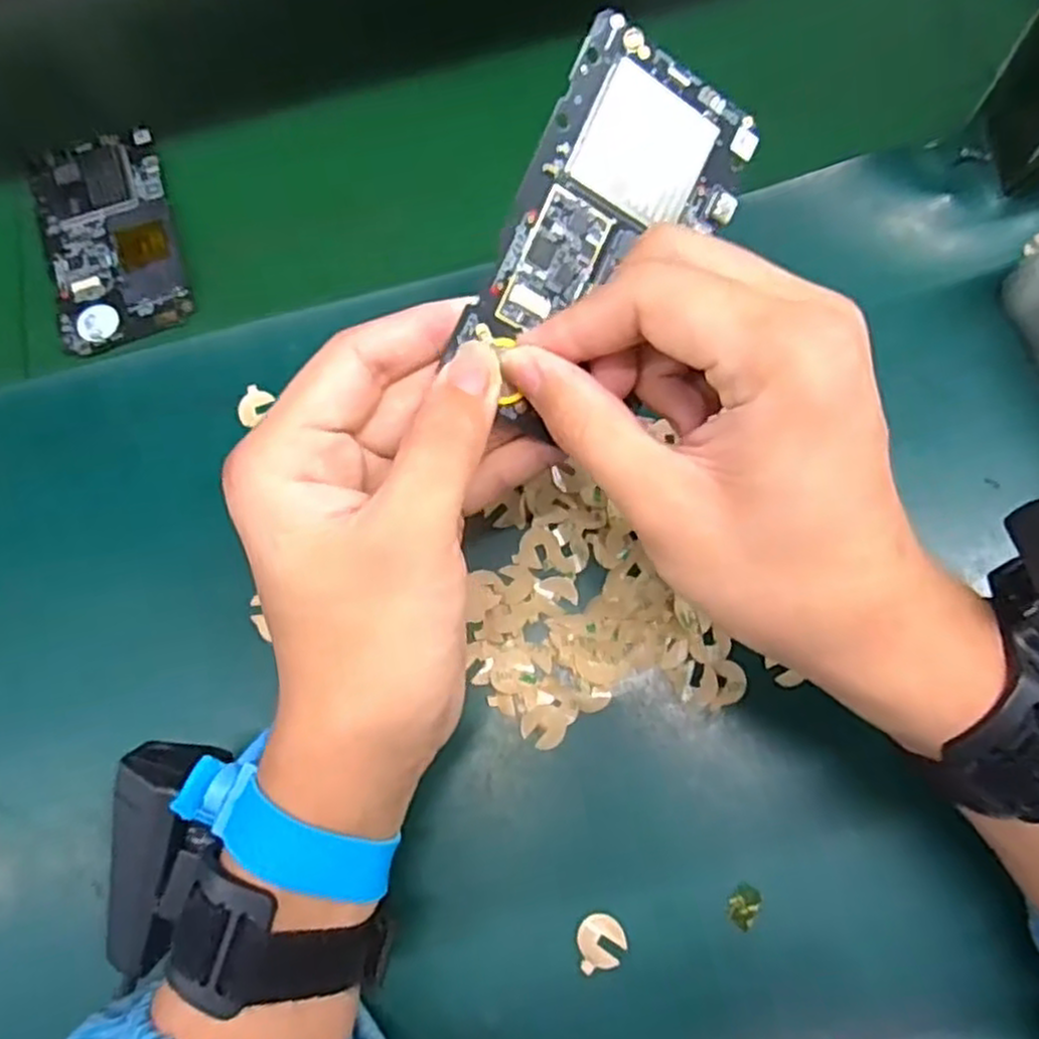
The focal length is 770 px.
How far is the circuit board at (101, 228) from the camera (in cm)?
39.7
